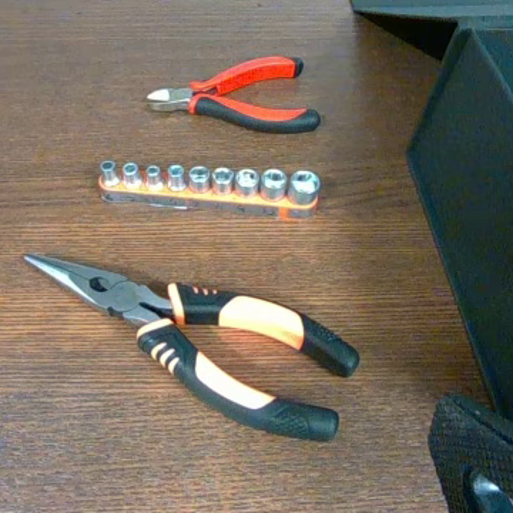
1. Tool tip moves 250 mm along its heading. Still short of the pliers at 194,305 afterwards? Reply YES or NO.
NO.
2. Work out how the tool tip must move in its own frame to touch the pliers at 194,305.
Left: 9 mm, down: 40 mm, forward: 109 mm.
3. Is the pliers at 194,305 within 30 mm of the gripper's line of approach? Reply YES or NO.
NO.
